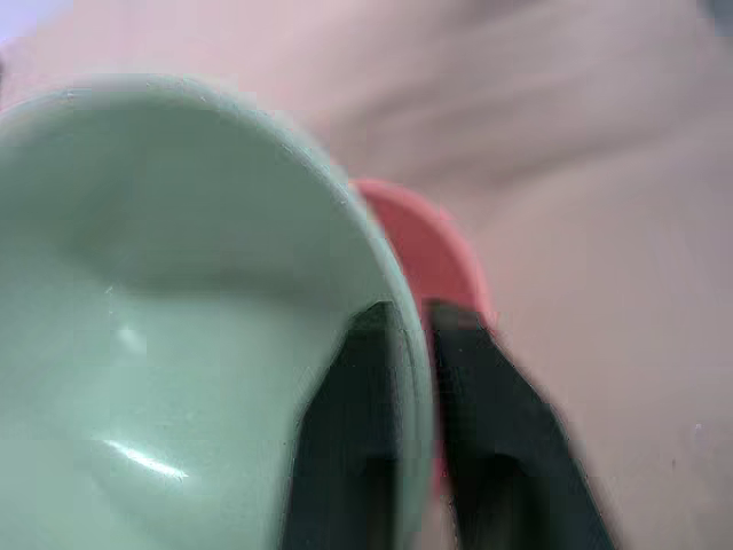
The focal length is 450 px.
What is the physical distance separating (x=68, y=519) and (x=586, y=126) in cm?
24.7

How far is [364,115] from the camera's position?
272 millimetres

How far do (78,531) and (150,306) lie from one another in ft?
0.22

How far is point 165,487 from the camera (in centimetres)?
12.7

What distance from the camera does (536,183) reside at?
209 millimetres

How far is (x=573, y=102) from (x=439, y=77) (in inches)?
3.06

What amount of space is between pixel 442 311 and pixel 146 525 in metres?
0.11

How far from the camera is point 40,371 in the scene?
130mm

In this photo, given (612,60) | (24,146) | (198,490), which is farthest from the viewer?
(612,60)

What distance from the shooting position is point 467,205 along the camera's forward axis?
0.22m

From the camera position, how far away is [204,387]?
126 mm

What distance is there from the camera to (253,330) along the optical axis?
12.3 centimetres

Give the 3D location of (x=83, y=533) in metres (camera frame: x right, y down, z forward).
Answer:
(-0.080, 0.072, 0.125)

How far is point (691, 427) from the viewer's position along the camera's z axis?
15.3cm

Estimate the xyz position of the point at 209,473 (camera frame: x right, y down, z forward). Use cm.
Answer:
(-4.4, 5.5, 12.5)

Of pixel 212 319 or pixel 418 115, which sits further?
pixel 418 115

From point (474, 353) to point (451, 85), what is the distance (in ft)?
0.72

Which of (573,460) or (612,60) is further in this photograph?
(612,60)

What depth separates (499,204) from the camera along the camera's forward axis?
213 millimetres

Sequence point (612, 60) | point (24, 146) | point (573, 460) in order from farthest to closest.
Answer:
point (612, 60) → point (24, 146) → point (573, 460)

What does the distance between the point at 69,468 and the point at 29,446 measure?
1.3 centimetres

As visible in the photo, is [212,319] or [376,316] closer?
[376,316]

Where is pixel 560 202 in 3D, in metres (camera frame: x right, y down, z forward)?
(0.087, -0.034, 0.201)
